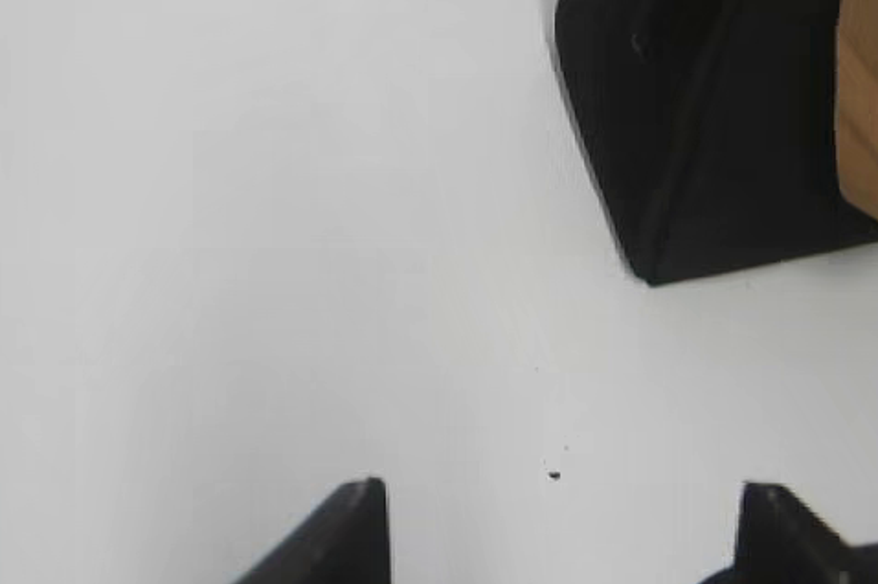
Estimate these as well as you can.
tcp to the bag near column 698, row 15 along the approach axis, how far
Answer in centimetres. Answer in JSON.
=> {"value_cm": 21.0}
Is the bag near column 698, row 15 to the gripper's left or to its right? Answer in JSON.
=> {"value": "right"}
